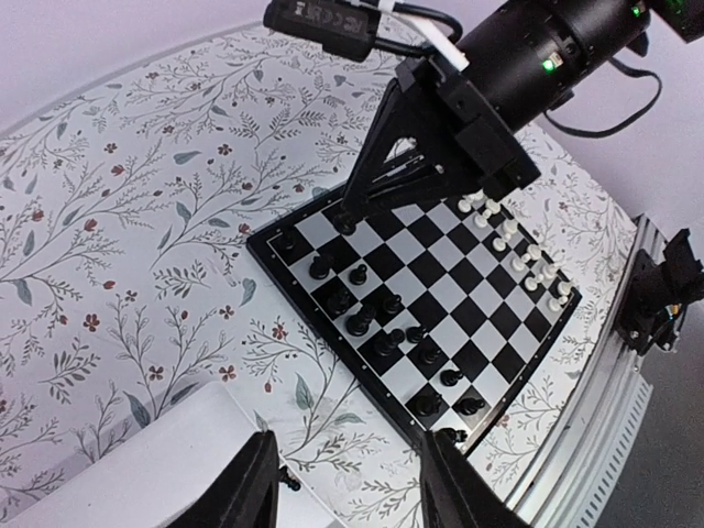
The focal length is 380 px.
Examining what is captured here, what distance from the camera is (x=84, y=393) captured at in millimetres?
250

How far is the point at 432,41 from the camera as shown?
0.14 meters

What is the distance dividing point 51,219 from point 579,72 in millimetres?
460

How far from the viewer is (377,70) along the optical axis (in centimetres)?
54.3

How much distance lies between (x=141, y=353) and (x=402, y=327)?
0.23 metres

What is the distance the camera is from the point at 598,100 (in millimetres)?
518

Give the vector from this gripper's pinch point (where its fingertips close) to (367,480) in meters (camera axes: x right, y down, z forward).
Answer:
(0.015, 0.133, 0.182)

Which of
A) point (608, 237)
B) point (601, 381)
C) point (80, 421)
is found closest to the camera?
point (80, 421)

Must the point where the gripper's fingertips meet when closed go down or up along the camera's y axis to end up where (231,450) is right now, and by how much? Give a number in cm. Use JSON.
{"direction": "down", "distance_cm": 10.1}

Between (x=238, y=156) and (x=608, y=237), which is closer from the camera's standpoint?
(x=238, y=156)

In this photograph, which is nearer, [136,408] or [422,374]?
[136,408]

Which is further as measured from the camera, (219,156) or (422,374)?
(219,156)

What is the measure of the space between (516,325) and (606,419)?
181mm

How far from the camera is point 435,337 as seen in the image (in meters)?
0.33

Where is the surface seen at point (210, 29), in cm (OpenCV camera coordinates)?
(-22.9, -37.9, 51.2)

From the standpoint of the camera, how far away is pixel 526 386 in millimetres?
348

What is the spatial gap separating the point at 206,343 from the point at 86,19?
0.46m

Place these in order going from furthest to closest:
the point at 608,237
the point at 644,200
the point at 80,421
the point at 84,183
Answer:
the point at 644,200, the point at 608,237, the point at 84,183, the point at 80,421

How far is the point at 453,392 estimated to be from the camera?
0.31 meters

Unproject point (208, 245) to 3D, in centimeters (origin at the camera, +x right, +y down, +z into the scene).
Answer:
(-13.5, -1.2, 34.2)

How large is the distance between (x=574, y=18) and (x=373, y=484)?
0.34m

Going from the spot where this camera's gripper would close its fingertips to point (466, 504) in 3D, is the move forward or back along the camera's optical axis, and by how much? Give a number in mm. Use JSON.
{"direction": "back", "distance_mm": 34}

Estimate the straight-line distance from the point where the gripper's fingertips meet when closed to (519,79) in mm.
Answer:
162

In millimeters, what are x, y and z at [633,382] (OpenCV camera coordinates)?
(375, 163, 379)

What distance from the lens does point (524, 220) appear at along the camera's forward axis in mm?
459

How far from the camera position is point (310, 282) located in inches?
13.06

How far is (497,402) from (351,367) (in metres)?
0.14
